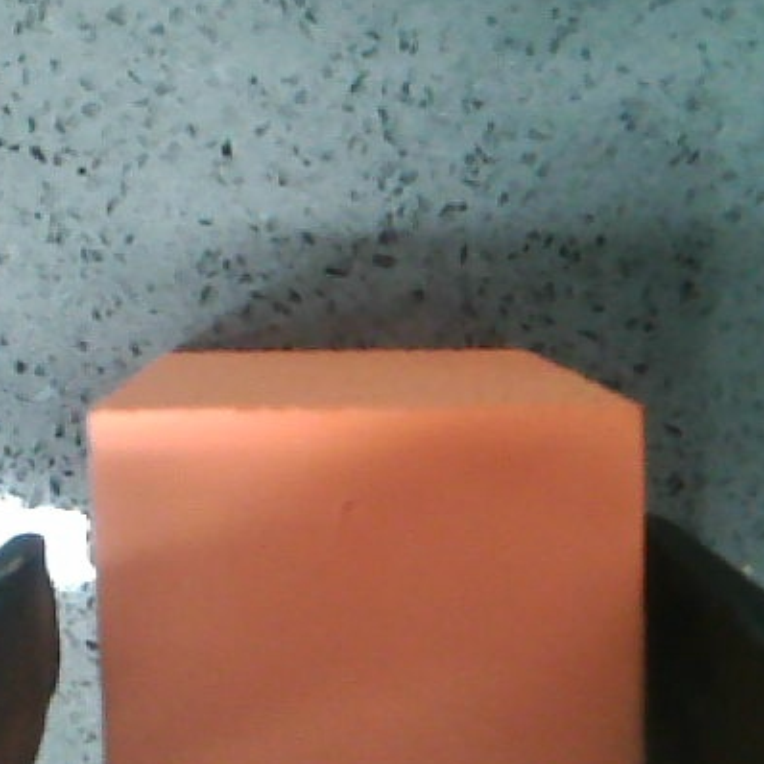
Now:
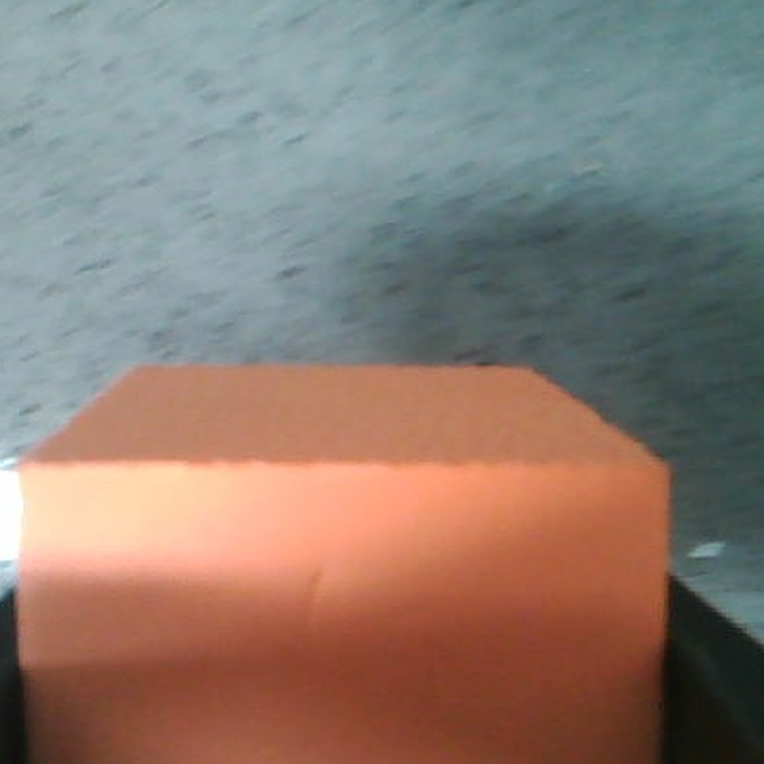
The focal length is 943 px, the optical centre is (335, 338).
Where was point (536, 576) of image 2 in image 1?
moved
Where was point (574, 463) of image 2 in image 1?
moved
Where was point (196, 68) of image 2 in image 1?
out of view
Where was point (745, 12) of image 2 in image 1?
out of view
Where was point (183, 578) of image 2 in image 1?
moved
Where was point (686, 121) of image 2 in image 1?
out of view
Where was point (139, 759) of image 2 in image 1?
moved
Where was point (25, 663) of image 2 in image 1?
on the gripper
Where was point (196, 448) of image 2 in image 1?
moved
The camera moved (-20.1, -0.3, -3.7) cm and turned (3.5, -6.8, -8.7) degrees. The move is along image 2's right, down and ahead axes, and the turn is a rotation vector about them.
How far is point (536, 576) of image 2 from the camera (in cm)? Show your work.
In image 1: it moved, so can't triangulate
Estimated depth: about 8.7 cm
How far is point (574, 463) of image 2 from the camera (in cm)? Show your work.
In image 1: it moved, so can't triangulate
Estimated depth: about 8.7 cm
